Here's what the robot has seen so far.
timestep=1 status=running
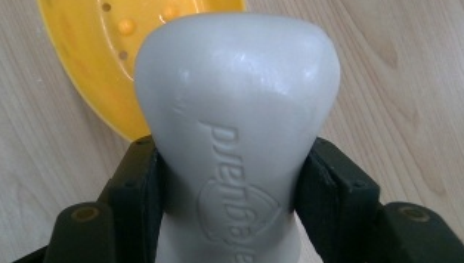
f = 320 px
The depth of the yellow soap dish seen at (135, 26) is 14.5 centimetres.
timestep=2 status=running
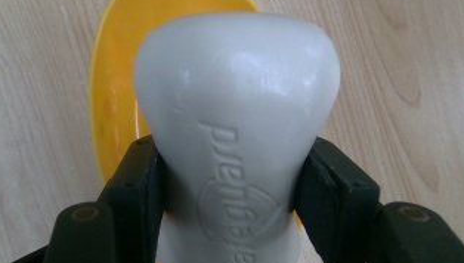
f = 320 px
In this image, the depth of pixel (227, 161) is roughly 8.0 centimetres.
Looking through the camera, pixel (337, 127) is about 18.1 centimetres away.
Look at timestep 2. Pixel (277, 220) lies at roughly 8.8 centimetres from the camera.
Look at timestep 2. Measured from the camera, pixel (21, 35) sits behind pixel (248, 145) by 7.6 centimetres.
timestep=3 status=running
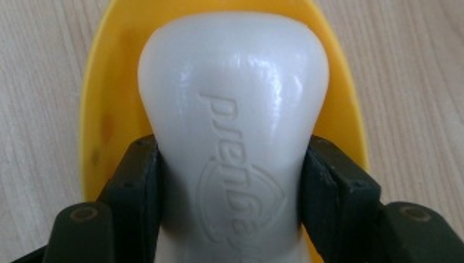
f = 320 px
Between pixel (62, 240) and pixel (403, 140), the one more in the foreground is pixel (62, 240).
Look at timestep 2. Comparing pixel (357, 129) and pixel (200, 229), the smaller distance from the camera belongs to pixel (200, 229).
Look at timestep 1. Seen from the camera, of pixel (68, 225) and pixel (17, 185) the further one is pixel (17, 185).
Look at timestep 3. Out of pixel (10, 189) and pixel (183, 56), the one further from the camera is pixel (10, 189).
